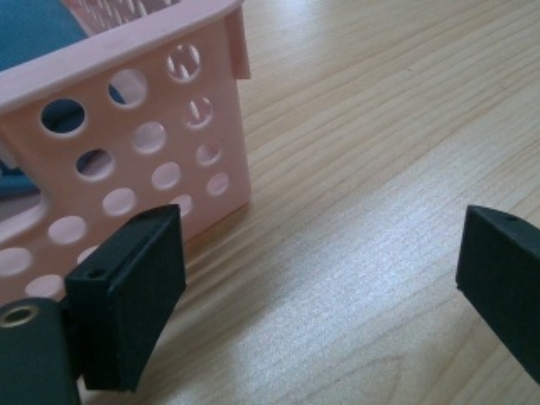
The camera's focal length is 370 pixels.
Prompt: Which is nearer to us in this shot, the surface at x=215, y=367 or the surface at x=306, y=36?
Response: surface at x=215, y=367

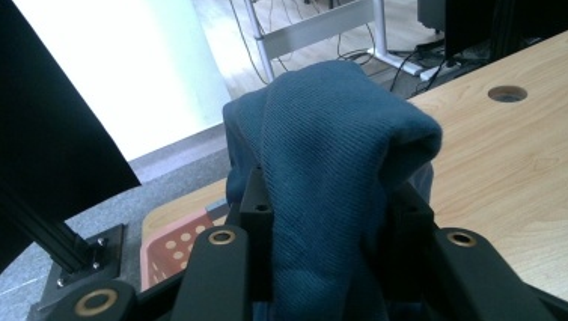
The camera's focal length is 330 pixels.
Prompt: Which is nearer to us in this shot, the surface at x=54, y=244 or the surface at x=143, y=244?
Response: surface at x=143, y=244

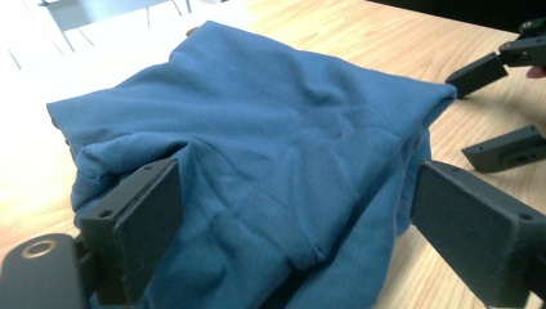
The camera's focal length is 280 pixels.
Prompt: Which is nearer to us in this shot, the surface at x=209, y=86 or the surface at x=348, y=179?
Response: surface at x=348, y=179

